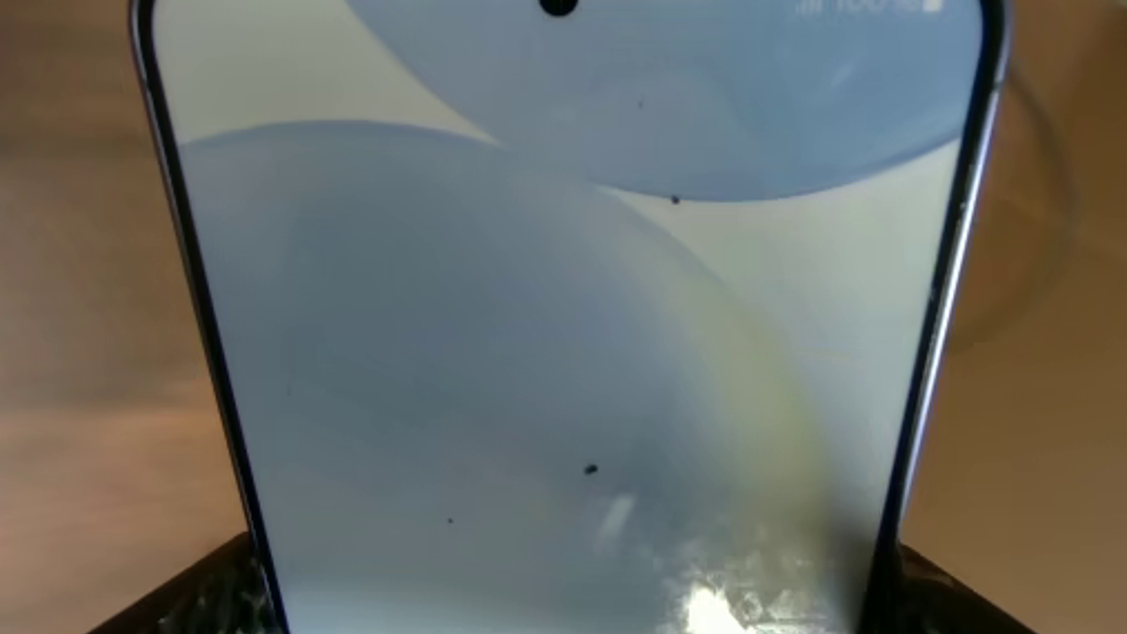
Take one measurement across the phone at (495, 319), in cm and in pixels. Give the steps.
Physical size: about 7.4 cm
Edge pixels: (201, 319), (945, 319)
Apparent size = 945 - 201 = 744 px
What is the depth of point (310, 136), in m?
0.065
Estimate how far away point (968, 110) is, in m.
0.063
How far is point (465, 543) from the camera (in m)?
0.083
